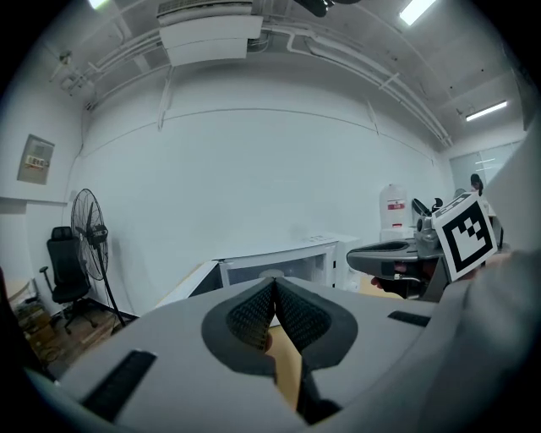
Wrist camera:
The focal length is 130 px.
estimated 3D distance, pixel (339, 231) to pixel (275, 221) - 62.3 cm
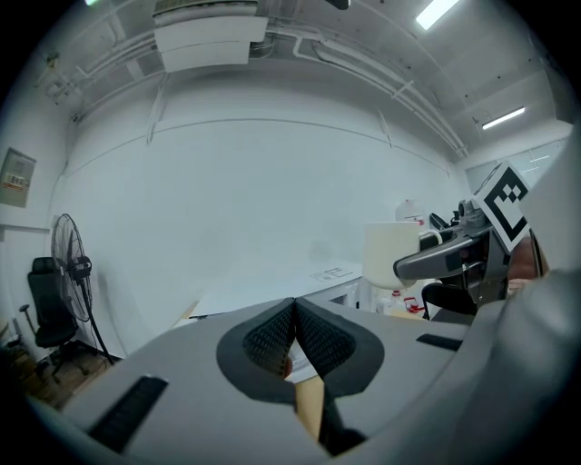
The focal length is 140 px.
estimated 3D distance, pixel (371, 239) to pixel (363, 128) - 179.6 cm
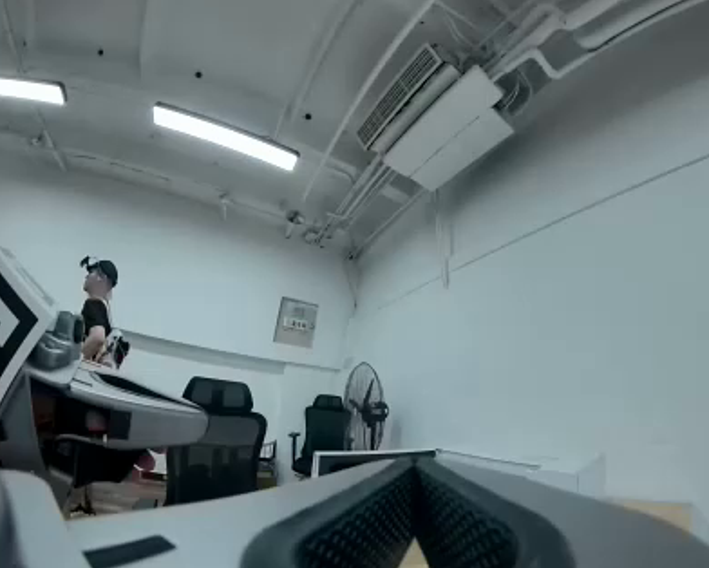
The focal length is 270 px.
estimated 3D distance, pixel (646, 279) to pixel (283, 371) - 318.4 cm
